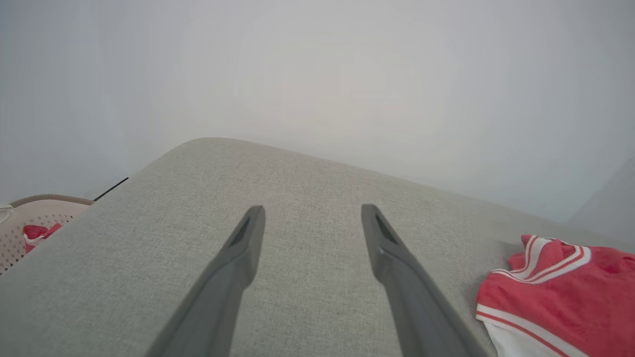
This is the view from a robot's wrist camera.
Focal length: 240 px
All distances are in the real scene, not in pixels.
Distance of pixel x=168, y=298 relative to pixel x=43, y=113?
approx. 61.4 cm
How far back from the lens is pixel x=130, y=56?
approx. 57.3 cm
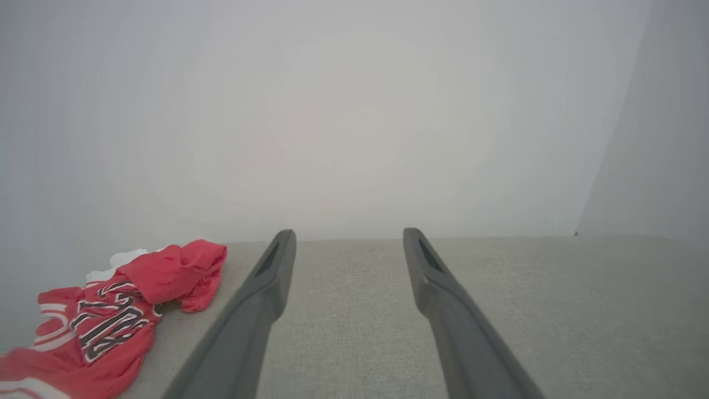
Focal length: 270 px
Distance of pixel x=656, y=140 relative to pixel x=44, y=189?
approx. 142.2 cm
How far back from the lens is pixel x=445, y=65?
approx. 52.7 cm
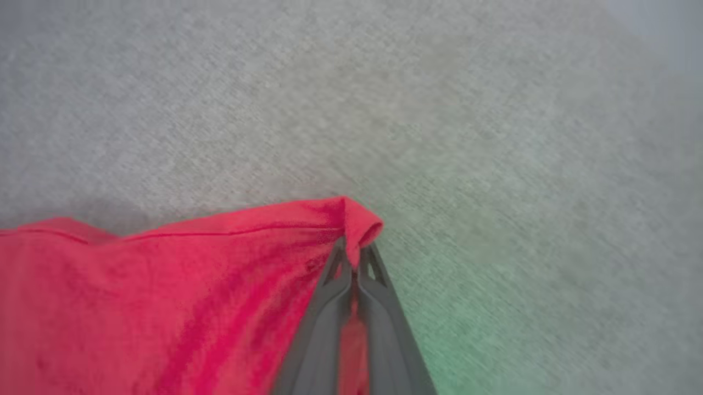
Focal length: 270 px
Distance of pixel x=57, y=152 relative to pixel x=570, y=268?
approx. 20.9 cm
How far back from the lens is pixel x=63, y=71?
approx. 10.5 cm
